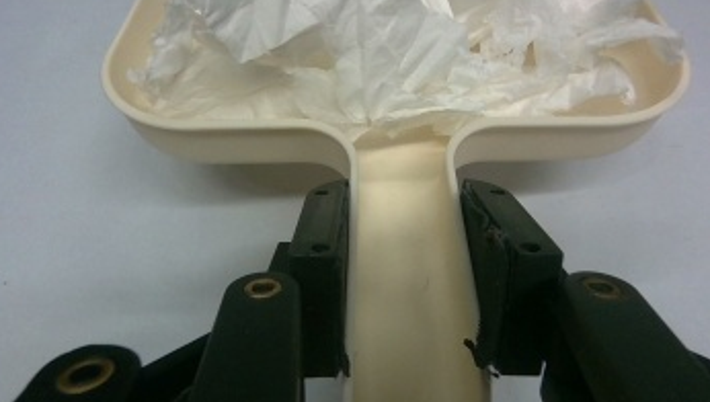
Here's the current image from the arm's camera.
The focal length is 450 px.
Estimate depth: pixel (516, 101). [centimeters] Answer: 12.6 cm
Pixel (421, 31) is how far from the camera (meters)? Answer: 0.122 m
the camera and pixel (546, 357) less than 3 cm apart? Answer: Nope
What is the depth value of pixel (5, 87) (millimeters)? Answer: 216 mm
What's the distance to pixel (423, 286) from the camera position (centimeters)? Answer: 9.3 cm
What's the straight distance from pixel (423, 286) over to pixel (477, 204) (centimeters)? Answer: 2.0 cm
